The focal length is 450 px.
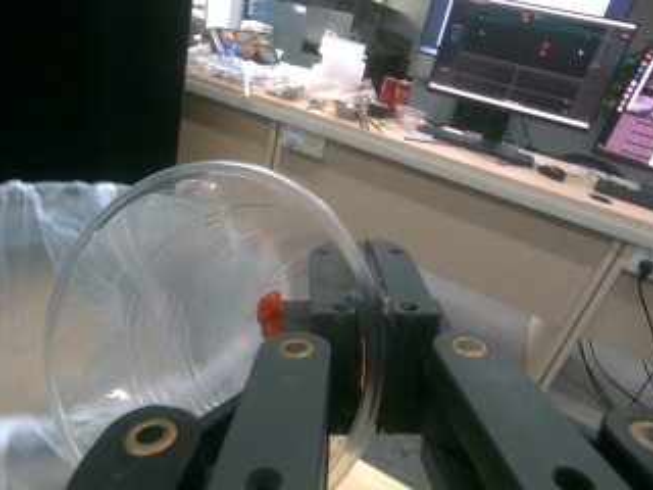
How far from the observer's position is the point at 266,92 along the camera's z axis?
162.0cm

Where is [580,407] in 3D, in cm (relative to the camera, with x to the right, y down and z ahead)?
(90.8, 58.1, 160.3)

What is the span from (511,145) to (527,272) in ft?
1.715

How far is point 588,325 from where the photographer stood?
1.406 meters

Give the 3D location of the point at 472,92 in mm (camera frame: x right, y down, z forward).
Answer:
(535, -558, 1640)

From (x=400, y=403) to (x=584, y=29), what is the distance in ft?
5.701

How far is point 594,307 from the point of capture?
136.6 cm

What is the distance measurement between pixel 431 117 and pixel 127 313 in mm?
1836

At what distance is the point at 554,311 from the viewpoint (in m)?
1.434

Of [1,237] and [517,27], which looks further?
[517,27]

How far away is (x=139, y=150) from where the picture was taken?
113.6 centimetres

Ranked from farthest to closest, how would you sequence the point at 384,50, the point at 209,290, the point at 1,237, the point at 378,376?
1. the point at 384,50
2. the point at 1,237
3. the point at 209,290
4. the point at 378,376

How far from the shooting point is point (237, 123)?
65.01 inches

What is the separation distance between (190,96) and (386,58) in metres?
0.860

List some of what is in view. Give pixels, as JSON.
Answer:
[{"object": "clear plastic bowl", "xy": [209, 307]}]

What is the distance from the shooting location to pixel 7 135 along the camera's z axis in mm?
884

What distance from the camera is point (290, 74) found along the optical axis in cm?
178.5

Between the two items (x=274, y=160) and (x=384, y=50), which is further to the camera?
(x=384, y=50)
